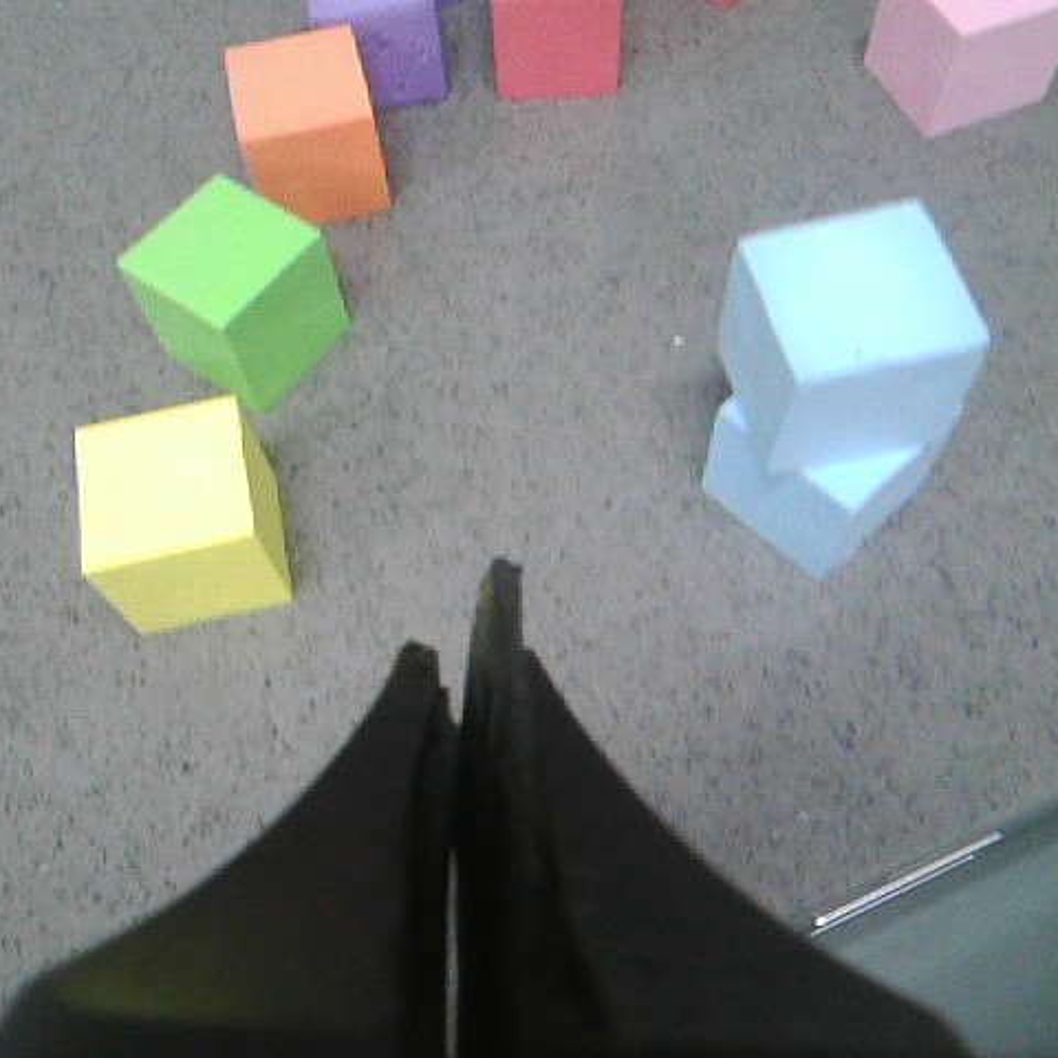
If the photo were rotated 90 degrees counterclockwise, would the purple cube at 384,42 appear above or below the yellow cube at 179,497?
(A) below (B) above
(B)
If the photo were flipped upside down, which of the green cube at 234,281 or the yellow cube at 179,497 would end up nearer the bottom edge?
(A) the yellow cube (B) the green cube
(B)
